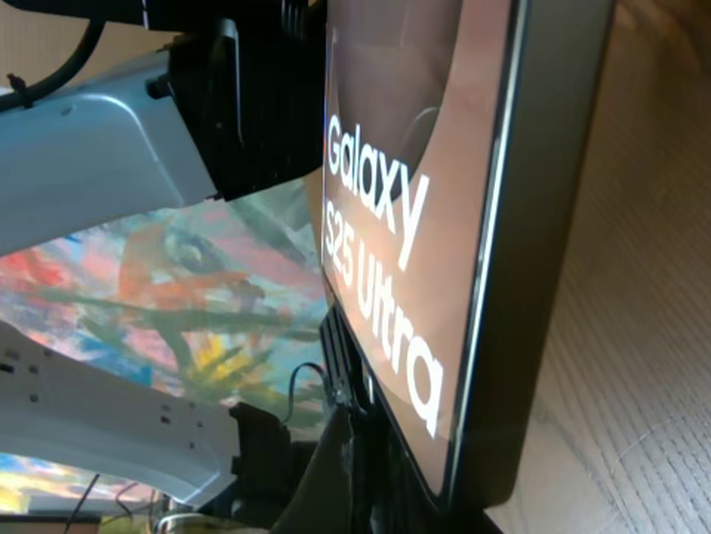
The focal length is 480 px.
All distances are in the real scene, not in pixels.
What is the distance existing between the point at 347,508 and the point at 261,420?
383 millimetres

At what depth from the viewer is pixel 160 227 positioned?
0.925 meters

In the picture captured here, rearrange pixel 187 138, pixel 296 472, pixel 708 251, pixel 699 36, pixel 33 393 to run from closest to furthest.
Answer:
pixel 187 138 → pixel 708 251 → pixel 699 36 → pixel 33 393 → pixel 296 472

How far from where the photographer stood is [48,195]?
0.199 m

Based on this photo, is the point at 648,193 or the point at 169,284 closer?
the point at 648,193

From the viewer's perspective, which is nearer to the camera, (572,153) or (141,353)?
(572,153)

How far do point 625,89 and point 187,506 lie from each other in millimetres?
426

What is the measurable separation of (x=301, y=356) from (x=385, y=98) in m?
1.284

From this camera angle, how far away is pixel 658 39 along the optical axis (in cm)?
27.8

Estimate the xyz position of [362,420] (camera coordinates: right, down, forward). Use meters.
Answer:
(0.001, 0.028, 0.087)

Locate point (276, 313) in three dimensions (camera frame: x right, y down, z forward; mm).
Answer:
(-192, 113, 1170)

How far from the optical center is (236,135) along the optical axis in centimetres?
19.7

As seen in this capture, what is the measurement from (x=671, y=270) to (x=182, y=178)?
0.814 ft

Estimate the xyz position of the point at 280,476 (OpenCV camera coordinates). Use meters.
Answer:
(-0.063, 0.177, 0.407)

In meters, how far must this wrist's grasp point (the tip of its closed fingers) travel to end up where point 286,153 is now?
0.142

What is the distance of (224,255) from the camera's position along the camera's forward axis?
100.4 centimetres

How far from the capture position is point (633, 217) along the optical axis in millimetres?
274

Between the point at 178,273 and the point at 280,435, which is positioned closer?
the point at 280,435

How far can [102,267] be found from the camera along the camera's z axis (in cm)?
96.9

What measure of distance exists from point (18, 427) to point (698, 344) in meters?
0.382

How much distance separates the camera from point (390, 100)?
69 mm

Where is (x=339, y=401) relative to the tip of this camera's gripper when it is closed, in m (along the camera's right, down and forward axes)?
(-0.018, 0.108, 0.417)

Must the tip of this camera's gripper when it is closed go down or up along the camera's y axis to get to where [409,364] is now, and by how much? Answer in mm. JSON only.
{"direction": "up", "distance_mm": 21}

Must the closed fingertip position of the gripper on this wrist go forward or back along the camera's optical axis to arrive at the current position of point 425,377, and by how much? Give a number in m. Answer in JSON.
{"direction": "back", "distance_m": 0.036}

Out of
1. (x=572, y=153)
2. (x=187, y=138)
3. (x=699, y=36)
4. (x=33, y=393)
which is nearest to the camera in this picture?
(x=572, y=153)

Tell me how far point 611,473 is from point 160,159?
0.279m

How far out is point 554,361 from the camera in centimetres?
30.8
